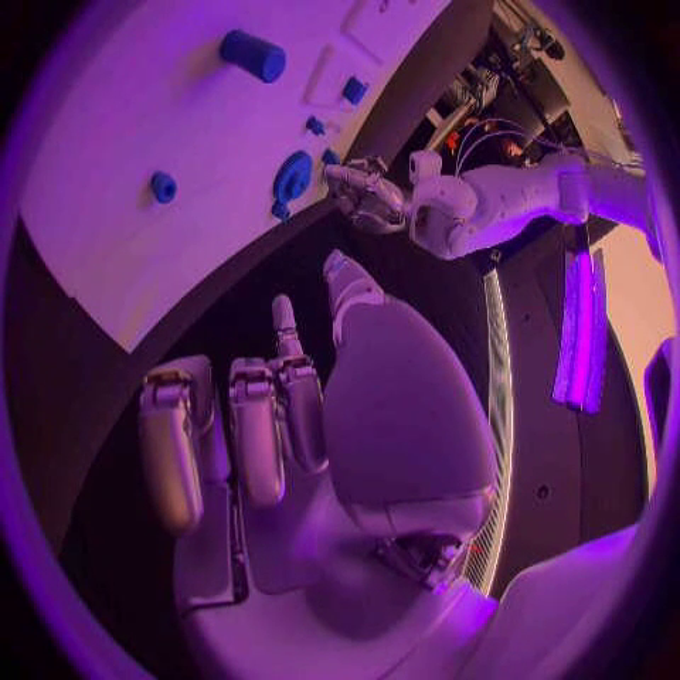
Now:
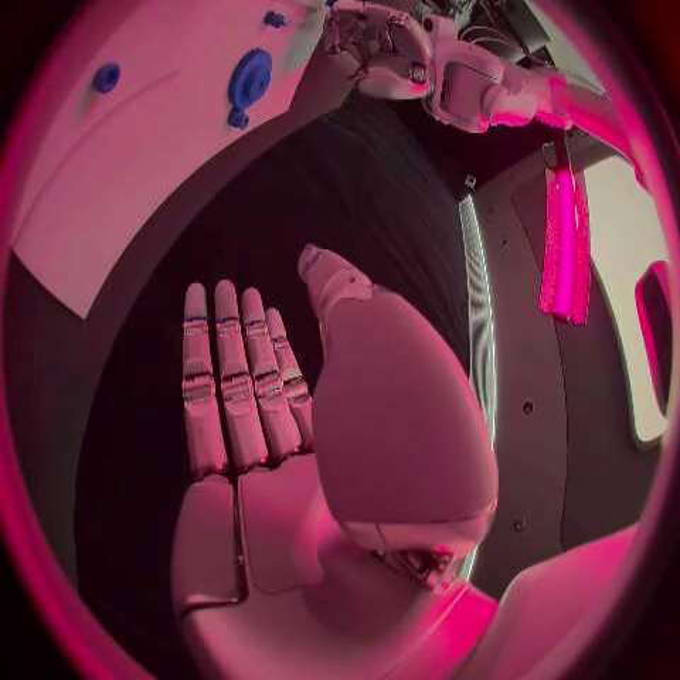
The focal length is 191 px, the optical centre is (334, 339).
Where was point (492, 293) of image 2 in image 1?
[512, 372]
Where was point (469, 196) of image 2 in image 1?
[494, 270]
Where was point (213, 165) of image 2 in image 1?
[255, 244]
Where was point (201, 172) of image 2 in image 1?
[245, 250]
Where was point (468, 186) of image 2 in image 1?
[493, 260]
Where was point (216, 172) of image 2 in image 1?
[257, 249]
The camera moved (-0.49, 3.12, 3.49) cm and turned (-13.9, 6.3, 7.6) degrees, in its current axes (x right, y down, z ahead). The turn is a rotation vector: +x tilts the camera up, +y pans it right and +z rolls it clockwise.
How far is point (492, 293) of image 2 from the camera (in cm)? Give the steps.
In image 1: (512, 372)
Lens distortion: too large to triangulate
Depth by eye: about 133.2 cm
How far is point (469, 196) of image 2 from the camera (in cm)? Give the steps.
In image 1: (494, 270)
Lens distortion: too large to triangulate
Depth by eye: about 180.1 cm
